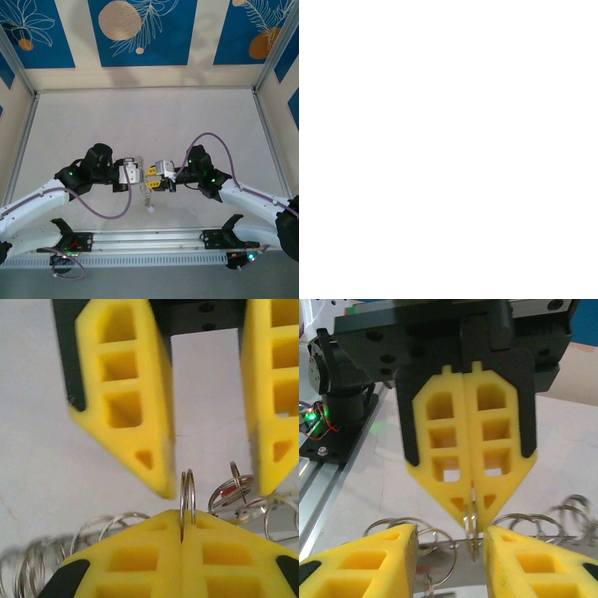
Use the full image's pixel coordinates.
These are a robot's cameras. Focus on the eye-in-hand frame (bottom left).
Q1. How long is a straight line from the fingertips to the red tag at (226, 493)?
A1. Approx. 18.5 cm

